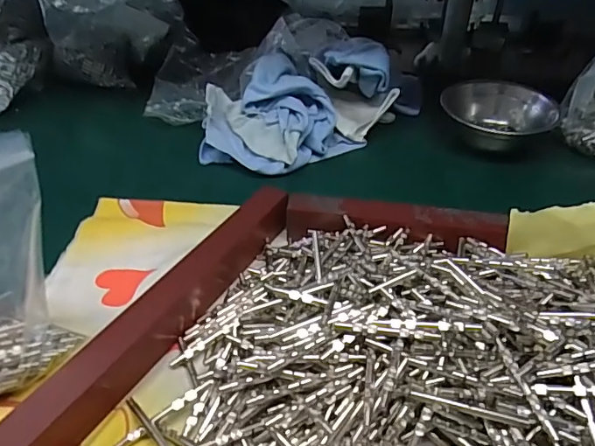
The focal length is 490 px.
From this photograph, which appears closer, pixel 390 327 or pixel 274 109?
pixel 390 327

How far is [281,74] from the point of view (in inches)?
22.50

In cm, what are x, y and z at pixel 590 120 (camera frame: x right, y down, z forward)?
(32.7, -11.5, 54.9)

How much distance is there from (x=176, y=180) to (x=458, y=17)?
0.462m

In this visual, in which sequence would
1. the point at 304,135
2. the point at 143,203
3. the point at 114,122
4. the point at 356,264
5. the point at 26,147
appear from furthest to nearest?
the point at 114,122 > the point at 304,135 > the point at 143,203 > the point at 356,264 > the point at 26,147

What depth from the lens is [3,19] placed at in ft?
2.187

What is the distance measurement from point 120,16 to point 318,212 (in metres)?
0.446

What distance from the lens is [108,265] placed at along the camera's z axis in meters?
0.424

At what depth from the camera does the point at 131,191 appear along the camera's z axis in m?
0.743

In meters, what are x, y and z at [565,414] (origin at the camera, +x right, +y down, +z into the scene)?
(0.157, 0.112, 0.287)

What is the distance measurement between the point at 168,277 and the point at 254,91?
273mm

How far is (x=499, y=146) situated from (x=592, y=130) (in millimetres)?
107

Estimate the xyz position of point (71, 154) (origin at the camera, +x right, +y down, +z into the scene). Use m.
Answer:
(-0.316, -0.096, 0.686)

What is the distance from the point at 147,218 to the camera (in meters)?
0.469

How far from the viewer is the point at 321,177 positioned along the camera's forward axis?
1.757 feet

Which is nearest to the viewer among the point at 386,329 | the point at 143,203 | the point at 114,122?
the point at 386,329

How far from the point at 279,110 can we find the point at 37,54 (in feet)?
1.202

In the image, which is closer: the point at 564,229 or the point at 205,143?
the point at 564,229

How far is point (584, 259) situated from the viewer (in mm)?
402

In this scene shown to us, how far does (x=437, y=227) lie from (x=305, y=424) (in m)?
0.198

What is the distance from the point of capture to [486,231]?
1.332 ft

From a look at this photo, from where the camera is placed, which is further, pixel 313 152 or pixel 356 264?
pixel 313 152

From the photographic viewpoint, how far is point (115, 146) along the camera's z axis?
2.336ft
